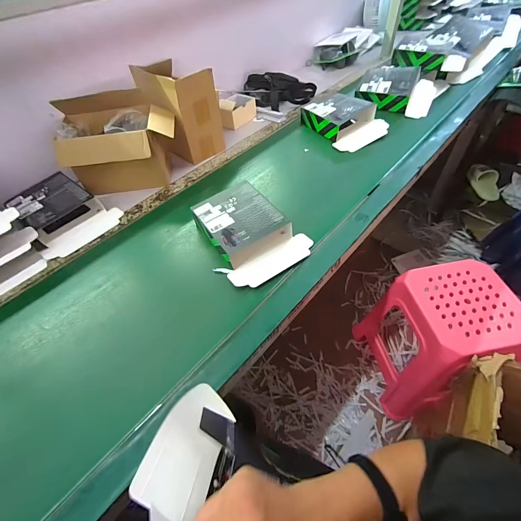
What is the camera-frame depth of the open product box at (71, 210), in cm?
74.4
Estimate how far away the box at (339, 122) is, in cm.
94.5
